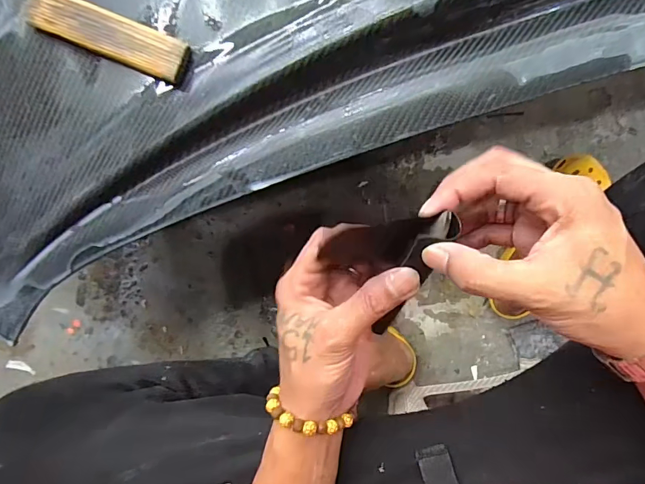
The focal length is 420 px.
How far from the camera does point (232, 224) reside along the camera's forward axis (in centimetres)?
74.0

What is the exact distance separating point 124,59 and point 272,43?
0.447 feet

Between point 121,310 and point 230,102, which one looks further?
point 121,310

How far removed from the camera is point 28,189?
44.8cm

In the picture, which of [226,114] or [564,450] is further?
[226,114]

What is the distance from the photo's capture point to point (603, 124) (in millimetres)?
621

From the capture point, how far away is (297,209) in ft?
2.399

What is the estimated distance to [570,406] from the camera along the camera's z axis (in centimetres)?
30.1

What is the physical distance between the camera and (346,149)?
0.388 metres

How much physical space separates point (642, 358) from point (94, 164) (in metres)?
0.461

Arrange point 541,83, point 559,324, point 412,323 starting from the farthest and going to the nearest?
point 412,323
point 541,83
point 559,324

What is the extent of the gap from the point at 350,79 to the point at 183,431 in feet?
1.174

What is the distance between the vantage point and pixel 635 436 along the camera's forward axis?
10.67 inches

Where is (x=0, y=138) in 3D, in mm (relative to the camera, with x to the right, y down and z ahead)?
(-307, -97, 452)

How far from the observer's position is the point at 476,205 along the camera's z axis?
0.264 meters

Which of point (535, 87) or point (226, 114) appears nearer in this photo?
point (535, 87)

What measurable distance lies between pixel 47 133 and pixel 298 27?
0.853 feet

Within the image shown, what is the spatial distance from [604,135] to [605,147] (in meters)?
0.020

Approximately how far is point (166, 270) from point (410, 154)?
45.5 cm

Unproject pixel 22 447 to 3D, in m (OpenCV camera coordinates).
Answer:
(-0.226, 0.157, 0.334)

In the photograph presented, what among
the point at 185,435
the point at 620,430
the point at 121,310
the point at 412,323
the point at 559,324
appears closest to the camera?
the point at 559,324

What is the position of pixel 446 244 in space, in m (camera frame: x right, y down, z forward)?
(0.068, 0.002, 0.223)

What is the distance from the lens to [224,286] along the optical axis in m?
0.745
